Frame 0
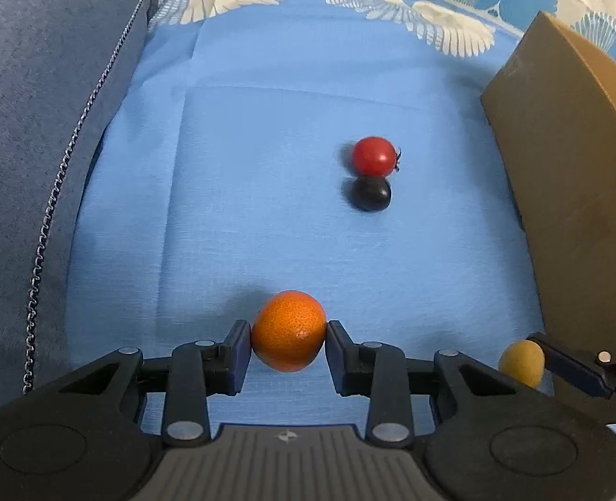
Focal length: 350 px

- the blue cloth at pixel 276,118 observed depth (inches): 10
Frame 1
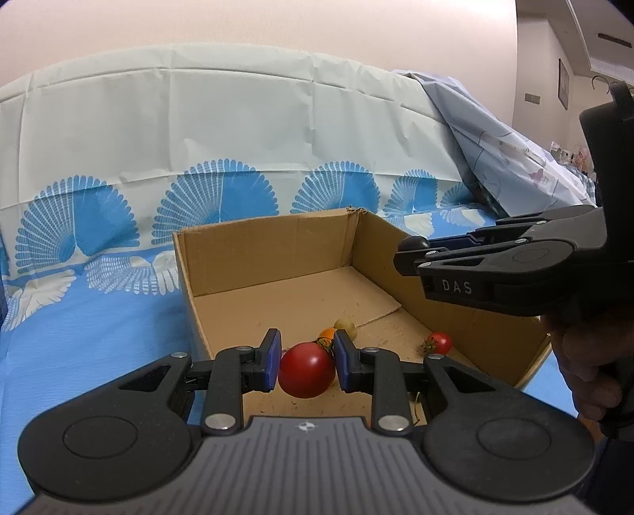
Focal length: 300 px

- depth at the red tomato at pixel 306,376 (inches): 5
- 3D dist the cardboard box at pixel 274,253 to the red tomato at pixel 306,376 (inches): 12
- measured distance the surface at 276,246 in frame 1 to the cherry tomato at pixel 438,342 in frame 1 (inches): 10
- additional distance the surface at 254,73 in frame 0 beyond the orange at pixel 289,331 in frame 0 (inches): 5
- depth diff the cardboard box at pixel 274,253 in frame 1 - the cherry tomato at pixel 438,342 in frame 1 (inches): 4
